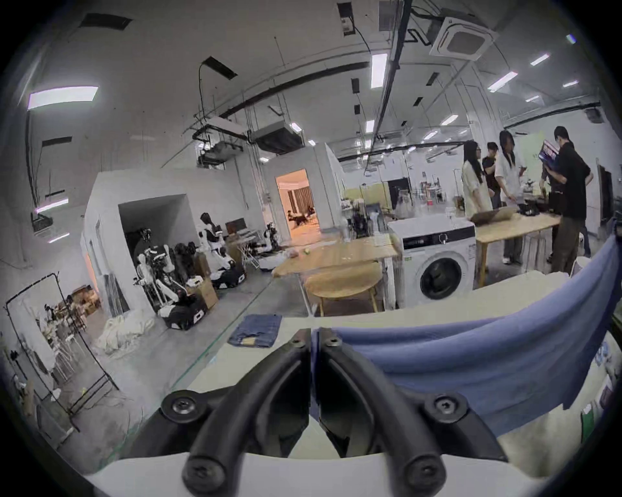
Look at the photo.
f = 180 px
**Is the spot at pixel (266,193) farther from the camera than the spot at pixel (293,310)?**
Yes

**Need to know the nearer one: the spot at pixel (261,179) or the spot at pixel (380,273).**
The spot at pixel (380,273)

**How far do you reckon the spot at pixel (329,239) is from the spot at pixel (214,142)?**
4.43 m

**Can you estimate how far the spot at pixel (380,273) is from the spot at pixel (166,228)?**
5.62 m

